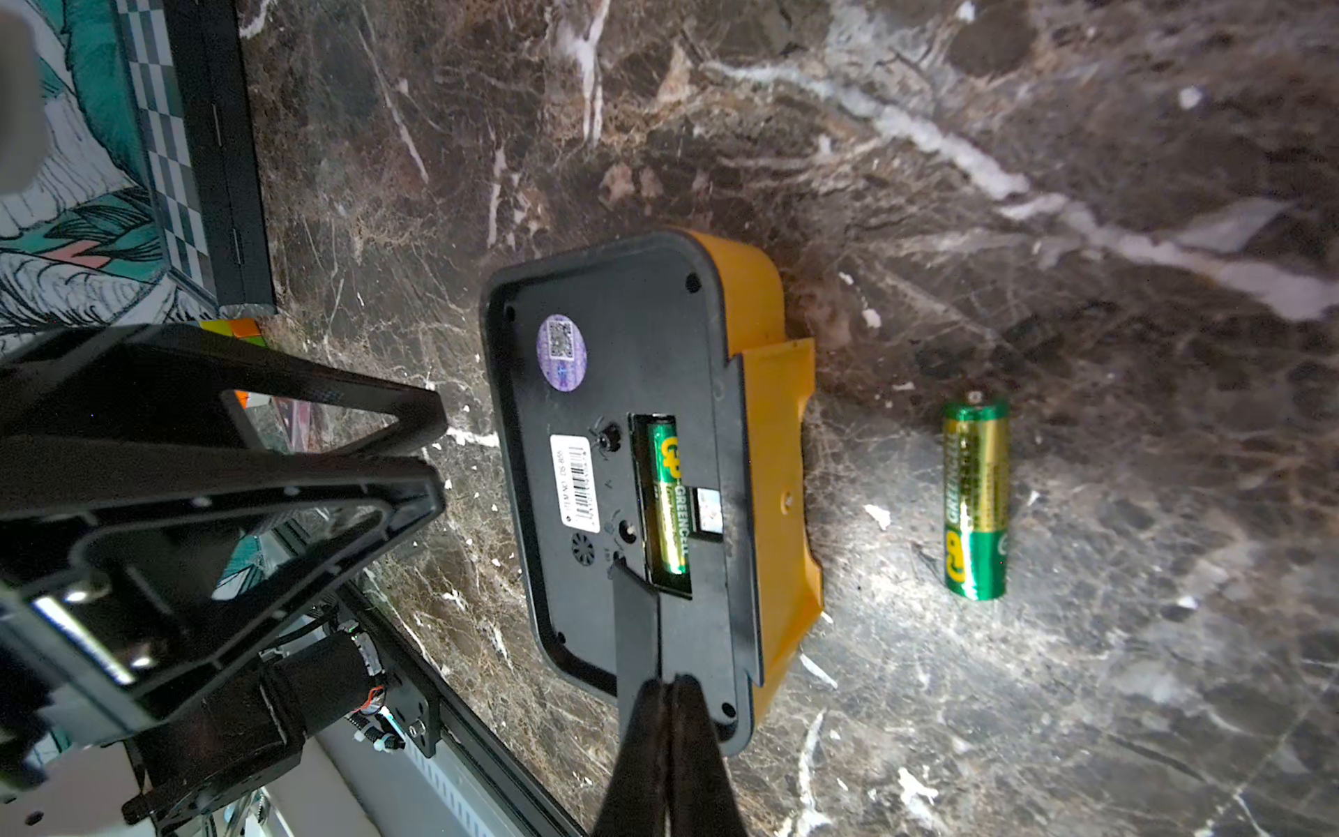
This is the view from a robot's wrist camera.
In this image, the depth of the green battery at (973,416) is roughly 11.2 cm.
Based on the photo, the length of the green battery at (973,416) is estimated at 5.0 cm.
